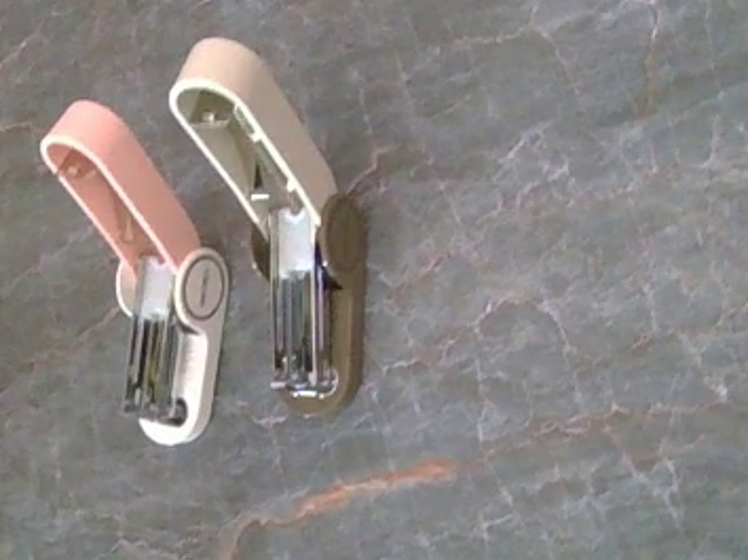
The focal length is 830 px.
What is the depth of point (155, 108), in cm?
29.7
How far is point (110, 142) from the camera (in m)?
0.226
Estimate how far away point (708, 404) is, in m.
0.206
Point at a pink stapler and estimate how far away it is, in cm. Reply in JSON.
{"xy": [167, 280], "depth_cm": 26.4}
